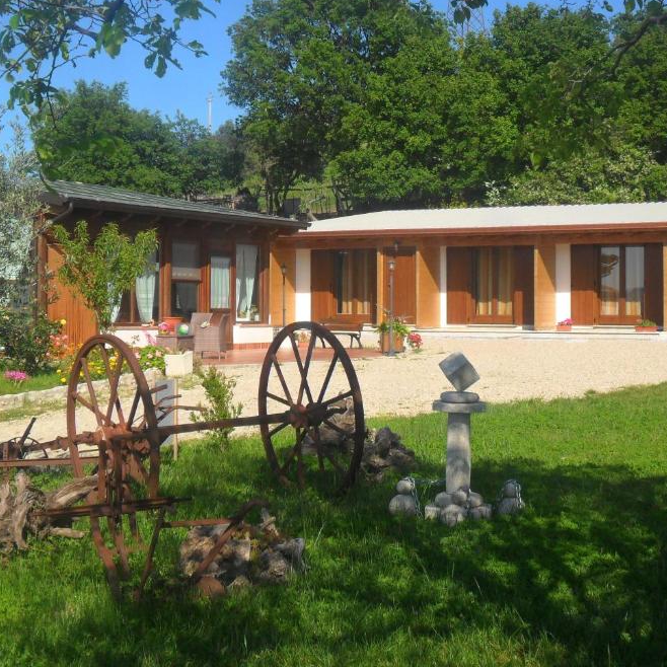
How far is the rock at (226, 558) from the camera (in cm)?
474.6
